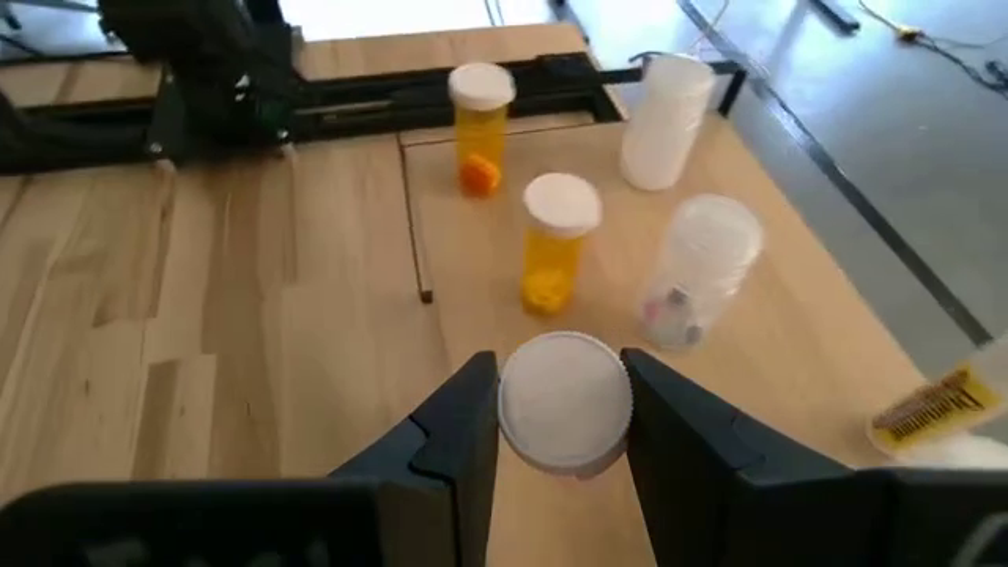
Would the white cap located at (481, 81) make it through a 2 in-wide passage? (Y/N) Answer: Y
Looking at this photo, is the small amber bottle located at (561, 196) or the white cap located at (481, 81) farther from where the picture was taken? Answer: the white cap
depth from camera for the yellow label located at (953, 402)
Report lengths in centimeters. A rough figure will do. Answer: 16 cm
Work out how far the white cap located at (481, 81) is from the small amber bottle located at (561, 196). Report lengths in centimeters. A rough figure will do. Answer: 8 cm
